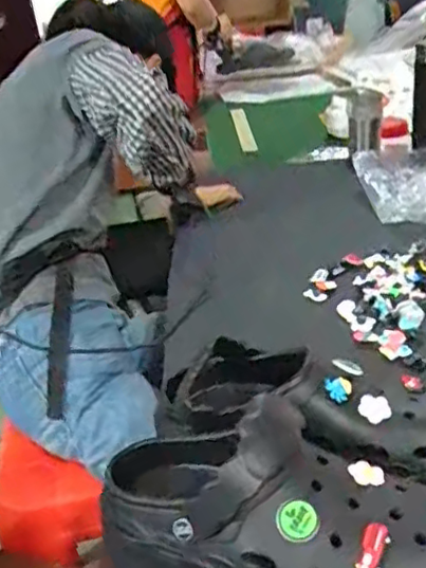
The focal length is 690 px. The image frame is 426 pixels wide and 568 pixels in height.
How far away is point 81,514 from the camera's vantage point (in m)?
1.01

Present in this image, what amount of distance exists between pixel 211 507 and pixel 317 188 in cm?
89.0

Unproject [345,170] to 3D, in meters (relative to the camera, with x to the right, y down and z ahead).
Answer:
(0.261, -0.222, 1.361)

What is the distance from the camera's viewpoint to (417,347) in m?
0.72

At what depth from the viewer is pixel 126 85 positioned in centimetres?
87.4

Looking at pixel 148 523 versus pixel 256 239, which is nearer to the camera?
pixel 148 523

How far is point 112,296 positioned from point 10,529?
14.82 inches

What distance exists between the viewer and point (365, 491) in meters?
0.43

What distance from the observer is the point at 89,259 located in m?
1.05

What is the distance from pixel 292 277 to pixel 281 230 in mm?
96

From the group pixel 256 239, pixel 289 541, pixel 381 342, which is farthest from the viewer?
pixel 256 239

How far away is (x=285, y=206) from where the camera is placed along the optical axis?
3.949ft

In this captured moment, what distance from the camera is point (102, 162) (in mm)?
1046

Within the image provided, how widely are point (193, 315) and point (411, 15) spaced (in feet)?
5.49

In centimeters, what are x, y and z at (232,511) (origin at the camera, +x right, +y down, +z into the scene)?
(1.2, 14.2, 42.0)

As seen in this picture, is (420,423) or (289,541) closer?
(289,541)

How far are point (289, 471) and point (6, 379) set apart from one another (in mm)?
648

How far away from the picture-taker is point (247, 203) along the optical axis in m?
1.20

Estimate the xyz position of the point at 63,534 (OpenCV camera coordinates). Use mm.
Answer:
(-222, 374, 1014)

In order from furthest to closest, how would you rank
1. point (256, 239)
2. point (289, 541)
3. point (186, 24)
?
1. point (186, 24)
2. point (256, 239)
3. point (289, 541)

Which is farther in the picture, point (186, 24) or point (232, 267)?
point (186, 24)

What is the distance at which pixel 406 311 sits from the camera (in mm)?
766

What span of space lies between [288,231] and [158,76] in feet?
1.39
